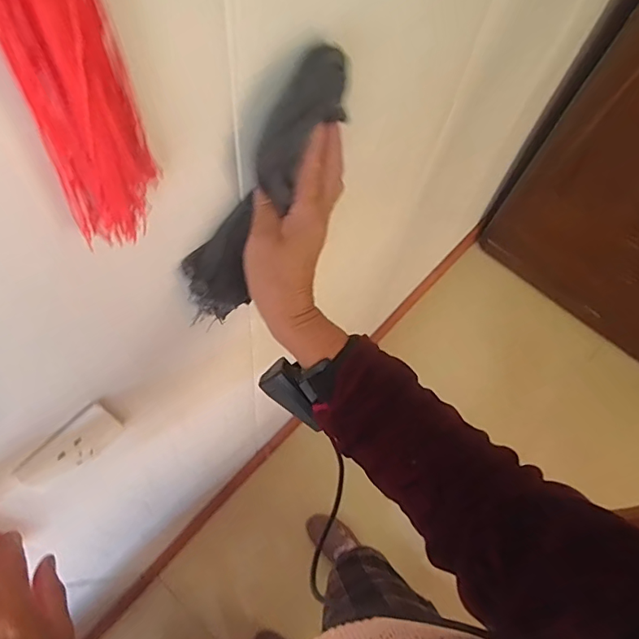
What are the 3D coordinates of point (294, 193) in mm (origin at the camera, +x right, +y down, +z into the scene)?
(-18, -89, 348)

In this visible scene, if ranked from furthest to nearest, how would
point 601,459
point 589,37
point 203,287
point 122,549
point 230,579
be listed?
point 230,579, point 601,459, point 589,37, point 122,549, point 203,287

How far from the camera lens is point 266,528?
2078 millimetres

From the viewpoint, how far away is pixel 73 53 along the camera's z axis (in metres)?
0.171

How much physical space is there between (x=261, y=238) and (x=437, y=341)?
1480 millimetres

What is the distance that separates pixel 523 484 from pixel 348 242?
778mm

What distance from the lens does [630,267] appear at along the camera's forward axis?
4.497ft

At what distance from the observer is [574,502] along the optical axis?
0.287 meters

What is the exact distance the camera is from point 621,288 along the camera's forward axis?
142.6 cm

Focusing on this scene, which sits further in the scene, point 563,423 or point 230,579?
point 230,579

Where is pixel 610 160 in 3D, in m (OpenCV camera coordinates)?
(0.688, -0.372, 1.202)

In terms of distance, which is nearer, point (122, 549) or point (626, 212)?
point (122, 549)

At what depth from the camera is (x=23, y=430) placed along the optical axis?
32.4cm

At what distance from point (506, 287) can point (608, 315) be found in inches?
12.32

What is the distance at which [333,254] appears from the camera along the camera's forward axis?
1064 millimetres

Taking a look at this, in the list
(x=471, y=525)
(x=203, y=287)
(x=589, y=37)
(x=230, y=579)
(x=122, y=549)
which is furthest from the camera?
(x=230, y=579)

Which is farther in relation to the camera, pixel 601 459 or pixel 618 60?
pixel 601 459

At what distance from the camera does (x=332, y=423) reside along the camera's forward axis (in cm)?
37.6

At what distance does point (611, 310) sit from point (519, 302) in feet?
0.888

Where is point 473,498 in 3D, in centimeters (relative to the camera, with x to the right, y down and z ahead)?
(10.3, 12.1, 31.8)

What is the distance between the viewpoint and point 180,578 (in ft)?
6.261

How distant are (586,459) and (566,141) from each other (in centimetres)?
98.9

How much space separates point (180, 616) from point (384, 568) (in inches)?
28.47
